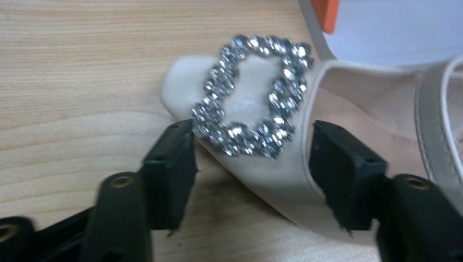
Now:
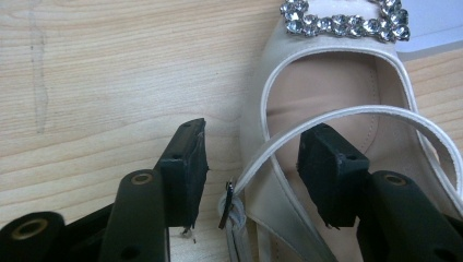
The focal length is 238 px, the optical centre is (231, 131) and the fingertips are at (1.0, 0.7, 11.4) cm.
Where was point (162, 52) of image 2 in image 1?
[120, 49]
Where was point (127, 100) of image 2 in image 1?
[73, 92]
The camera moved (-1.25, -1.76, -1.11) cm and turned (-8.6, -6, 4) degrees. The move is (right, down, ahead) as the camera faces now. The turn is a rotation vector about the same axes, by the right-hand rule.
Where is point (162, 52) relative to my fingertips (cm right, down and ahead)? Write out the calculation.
In image 1: (120, 49)
Lens distortion: small
Corrected for the turn = (120, 49) rotated by (8.6, 6, -4) degrees = (137, 19)
Parallax in y = 19 - 52 = -33 px
Pixels from centre = 19 - 131 = -112 px
Depth = (focal length * move down - pixels from centre * move ahead) / parallax = (238 * (-1.76) - (-112) * (-1.11)) / (-33) = (-418.88 - 124.32) / (-33) = -543.2 / (-33) = 16.5 cm
Right of the camera = (x - centre x) * depth / focal length = (162 - 231) * 16.5 / 238 = -4.8 cm
Down from the camera = (y - centre y) * depth / focal length = (52 - 131) * 16.5 / 238 = -5.5 cm
Offset = (right, down, depth) - fingertips = (-4.8, -5.5, 16.5) - (1.0, 0.7, 11.4) = (-5.8, -6.2, 5.1) cm
Between the fingers? no
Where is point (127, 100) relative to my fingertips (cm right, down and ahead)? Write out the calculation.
In image 1: (73, 92)
Lens distortion: small
Corrected for the turn = (73, 92) rotated by (8.6, 6, -4) degrees = (99, 68)
Parallax in y = 68 - 100 = -32 px
Pixels from centre = 68 - 131 = -63 px
Depth = (focal length * move down - pixels from centre * move ahead) / parallax = (238 * (-1.76) - (-63) * (-1.11)) / (-32) = (-418.88 - 69.93) / (-32) = -488.81 / (-32) = 15.3 cm
Right of the camera = (x - centre x) * depth / focal length = (127 - 231) * 15.3 / 238 = -6.7 cm
Down from the camera = (y - centre y) * depth / focal length = (100 - 131) * 15.3 / 238 = -2.0 cm
Offset = (right, down, depth) - fingertips = (-6.7, -2.0, 15.3) - (1.0, 0.7, 11.4) = (-7.7, -2.7, 3.9) cm
Between the fingers? no
